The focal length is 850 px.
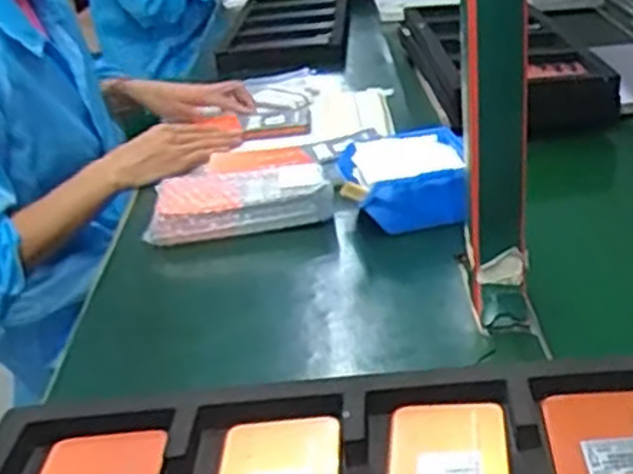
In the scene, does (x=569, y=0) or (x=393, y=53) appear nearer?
(x=393, y=53)

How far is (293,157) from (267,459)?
509 mm

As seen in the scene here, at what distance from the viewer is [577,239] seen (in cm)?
118.2

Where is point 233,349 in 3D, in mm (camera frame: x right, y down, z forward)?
(-67, 96, 742)

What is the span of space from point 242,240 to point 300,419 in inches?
13.69

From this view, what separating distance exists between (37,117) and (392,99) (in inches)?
20.13

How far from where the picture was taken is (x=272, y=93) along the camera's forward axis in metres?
1.308

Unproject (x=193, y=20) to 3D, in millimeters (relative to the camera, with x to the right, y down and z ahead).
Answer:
(-281, -515, 2117)

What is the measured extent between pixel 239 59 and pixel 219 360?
963 mm

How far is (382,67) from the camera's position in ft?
4.755

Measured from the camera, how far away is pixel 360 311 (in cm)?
74.4

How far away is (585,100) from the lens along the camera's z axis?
1043 millimetres

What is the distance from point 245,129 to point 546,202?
423 mm

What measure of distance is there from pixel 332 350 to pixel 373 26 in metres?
1.087

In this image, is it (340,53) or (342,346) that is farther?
(340,53)

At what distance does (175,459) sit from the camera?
573 millimetres

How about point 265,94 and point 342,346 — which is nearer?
point 342,346

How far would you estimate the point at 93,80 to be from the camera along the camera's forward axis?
122.1 centimetres

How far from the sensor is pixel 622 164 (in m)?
1.137

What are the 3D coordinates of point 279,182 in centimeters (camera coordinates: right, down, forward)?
(-3.6, -5.8, 92.7)

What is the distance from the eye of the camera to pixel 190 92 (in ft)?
3.980

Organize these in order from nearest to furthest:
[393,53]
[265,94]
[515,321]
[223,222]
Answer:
[515,321]
[223,222]
[265,94]
[393,53]

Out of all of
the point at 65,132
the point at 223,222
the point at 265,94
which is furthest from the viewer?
the point at 265,94
